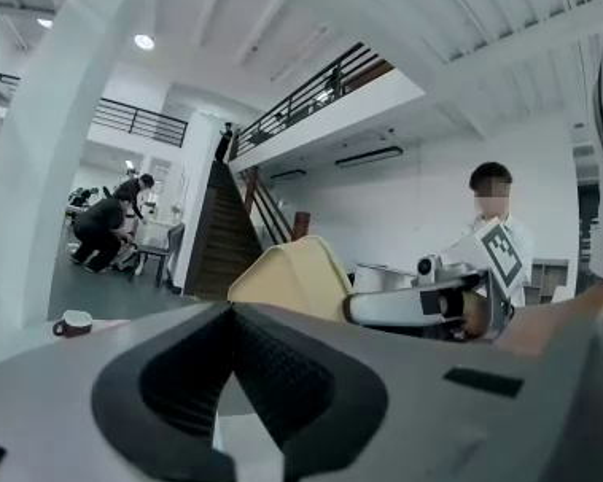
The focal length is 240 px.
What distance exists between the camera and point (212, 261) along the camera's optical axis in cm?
318.5

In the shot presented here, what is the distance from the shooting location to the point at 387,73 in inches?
86.71

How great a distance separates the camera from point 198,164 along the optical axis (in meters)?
2.628

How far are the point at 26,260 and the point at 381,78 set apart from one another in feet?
10.177

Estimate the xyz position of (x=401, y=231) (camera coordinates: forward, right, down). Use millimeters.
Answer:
(3283, 1336, -96)

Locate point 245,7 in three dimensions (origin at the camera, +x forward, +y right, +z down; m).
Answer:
(3.348, -0.829, -4.677)

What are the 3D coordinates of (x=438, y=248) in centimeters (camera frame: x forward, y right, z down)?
(291.1, 164.2, 14.1)

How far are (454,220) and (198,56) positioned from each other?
6399 mm

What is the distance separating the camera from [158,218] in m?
2.879

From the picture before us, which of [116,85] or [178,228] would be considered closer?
[178,228]

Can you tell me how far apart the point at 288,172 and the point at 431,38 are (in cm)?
365.1

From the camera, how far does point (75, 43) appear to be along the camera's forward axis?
0.360m

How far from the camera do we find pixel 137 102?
4.191 meters

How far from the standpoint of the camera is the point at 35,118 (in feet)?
1.155

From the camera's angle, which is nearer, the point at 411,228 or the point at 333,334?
the point at 333,334

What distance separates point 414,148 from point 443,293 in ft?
11.838

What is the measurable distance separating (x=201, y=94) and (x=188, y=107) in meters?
0.494

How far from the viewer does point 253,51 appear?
4589 mm

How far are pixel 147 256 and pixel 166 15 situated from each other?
531.6 cm

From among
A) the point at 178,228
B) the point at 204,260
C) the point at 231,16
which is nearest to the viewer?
the point at 178,228

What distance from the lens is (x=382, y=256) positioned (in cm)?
343.5

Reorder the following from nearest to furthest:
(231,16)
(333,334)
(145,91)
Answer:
(333,334), (231,16), (145,91)

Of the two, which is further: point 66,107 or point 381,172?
point 381,172
